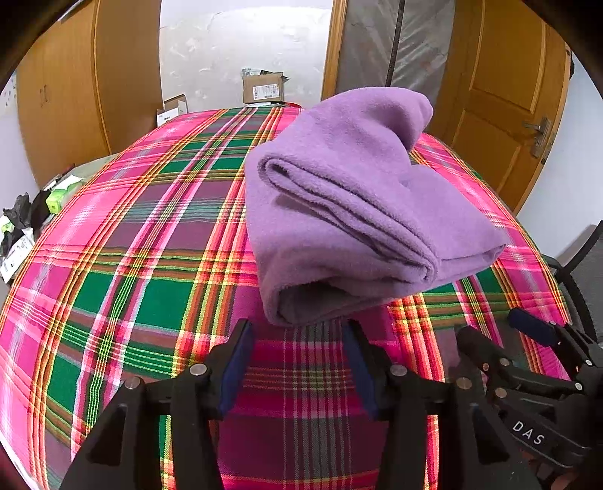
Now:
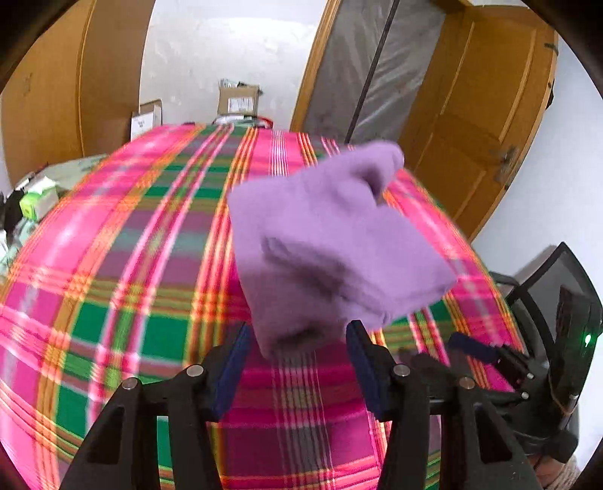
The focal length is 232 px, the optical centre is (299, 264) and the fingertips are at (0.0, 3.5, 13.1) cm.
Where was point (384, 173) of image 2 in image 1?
[412, 116]
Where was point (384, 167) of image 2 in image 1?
[411, 111]
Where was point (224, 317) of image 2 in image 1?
[233, 278]
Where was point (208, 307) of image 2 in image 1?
[217, 267]
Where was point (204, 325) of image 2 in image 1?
[210, 286]
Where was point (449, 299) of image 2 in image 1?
[497, 270]
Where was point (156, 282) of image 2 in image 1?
[164, 246]
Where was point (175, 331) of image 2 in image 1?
[177, 294]
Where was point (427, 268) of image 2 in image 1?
[472, 230]
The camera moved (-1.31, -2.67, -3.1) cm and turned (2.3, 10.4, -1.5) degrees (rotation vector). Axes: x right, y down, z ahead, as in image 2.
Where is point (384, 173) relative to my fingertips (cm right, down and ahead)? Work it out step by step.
In image 1: (412, 116)
Lens distortion: too large to triangulate
Depth by eye ≈ 19.8 cm
Right of the camera ≈ 8.2 cm
Down from the camera ≈ -8.7 cm
From the fingertips = (right, down, depth) - fingertips = (8.2, -8.7, 19.8) - (0.0, 3.5, 13.1) = (8.2, -12.2, 6.7) cm
Between the fingers? no
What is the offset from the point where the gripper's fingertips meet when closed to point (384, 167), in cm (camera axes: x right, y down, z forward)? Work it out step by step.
In image 1: (411, 111)
Lens distortion: too large to triangulate
Depth by eye ≈ 19.4 cm
Right of the camera ≈ 8.1 cm
Down from the camera ≈ -9.1 cm
From the fingertips = (right, down, depth) - fingertips = (8.1, -9.1, 19.4) - (0.0, 3.5, 13.1) = (8.1, -12.6, 6.3) cm
Between the fingers? no
